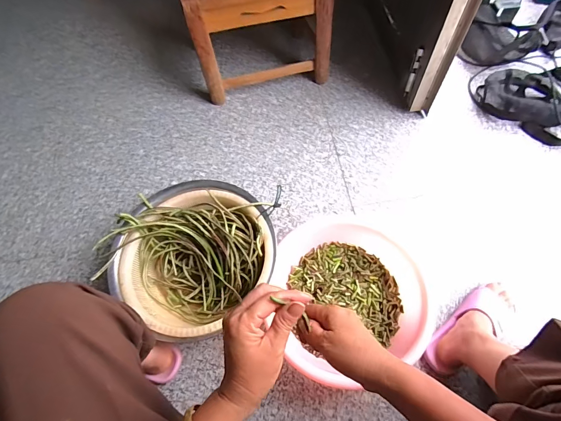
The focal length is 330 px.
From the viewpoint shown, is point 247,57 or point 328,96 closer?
point 328,96

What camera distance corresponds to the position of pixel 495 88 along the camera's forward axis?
3.105ft

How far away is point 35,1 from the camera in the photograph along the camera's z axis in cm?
133.4

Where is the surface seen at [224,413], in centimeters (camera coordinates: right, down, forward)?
(-5.0, 18.1, 29.2)

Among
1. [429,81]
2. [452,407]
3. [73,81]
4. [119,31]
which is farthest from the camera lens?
[119,31]

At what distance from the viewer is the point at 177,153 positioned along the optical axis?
94.1 centimetres

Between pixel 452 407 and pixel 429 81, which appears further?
pixel 429 81

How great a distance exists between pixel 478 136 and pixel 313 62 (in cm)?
52.5

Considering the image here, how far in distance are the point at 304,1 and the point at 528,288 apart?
833 mm

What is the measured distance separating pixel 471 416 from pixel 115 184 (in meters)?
0.92

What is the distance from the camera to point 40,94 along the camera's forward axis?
1.10 meters

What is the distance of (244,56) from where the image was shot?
44.93 inches

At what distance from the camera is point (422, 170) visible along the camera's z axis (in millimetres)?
887

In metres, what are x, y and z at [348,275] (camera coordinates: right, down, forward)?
(0.148, 0.143, 0.715)

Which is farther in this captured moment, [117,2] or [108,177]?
[117,2]

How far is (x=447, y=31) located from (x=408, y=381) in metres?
0.74

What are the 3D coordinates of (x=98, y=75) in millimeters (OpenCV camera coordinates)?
(-621, -459, 1113)

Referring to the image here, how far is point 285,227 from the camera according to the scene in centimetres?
82.1

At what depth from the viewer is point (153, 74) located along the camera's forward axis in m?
1.11

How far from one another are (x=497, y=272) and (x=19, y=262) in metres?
1.12

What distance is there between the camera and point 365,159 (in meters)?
0.89

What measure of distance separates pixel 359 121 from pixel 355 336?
0.75 meters

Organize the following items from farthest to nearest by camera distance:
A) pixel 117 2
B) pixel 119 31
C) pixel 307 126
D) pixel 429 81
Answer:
pixel 117 2, pixel 119 31, pixel 307 126, pixel 429 81
